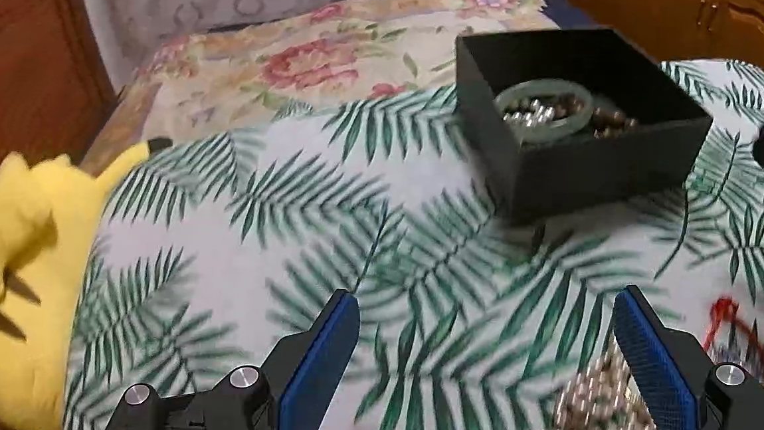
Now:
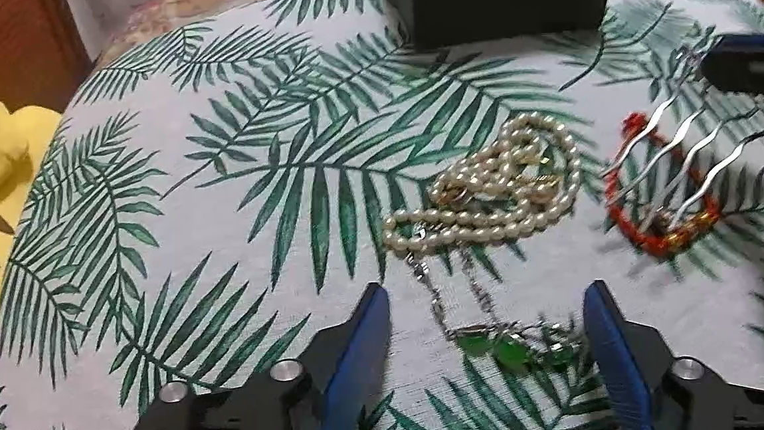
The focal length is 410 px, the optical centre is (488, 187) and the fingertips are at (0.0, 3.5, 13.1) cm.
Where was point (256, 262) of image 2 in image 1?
out of view
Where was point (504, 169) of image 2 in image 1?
[616, 386]
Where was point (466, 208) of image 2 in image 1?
[585, 427]
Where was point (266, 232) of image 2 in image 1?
out of view
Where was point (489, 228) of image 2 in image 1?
out of view
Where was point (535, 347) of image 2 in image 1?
out of view
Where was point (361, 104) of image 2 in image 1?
[465, 300]
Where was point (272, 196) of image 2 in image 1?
[391, 408]
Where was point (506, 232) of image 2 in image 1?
out of view
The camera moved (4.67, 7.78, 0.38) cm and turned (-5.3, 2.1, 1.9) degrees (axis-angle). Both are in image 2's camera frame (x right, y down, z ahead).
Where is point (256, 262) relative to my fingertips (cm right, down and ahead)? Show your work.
Match in image 1: out of view, so can't triangulate
Depth ≈ 13.5 cm
Right of the camera ≈ -8.7 cm
Down from the camera ≈ 2.8 cm
Offset = (right, down, depth) - fingertips = (-8.7, 2.8, 13.5) - (0.0, 3.5, 13.1) = (-8.7, -0.7, 0.4) cm
If I closed now, would that point be between the fingertips? no
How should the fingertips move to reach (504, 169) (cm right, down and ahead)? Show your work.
Match in image 1: (616, 386)
Lens distortion: too large to triangulate
Depth ≈ 16.1 cm
Right of the camera = (x - centre x) · depth / focal length = (504 - 488) · 16.1 / 410 = 0.6 cm
Down from the camera = (y - centre y) · depth / focal length = (169 - 187) · 16.1 / 410 = -0.7 cm
Offset = (right, down, depth) - fingertips = (0.6, -0.7, 16.1) - (0.0, 3.5, 13.1) = (0.6, -4.2, 3.0) cm
If I closed now, would that point be between the fingertips? no
